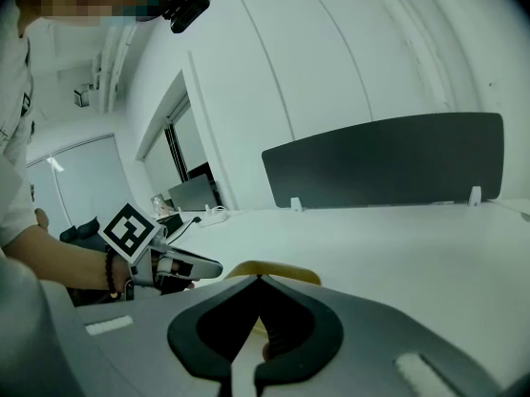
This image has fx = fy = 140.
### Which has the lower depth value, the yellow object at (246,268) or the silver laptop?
yellow object

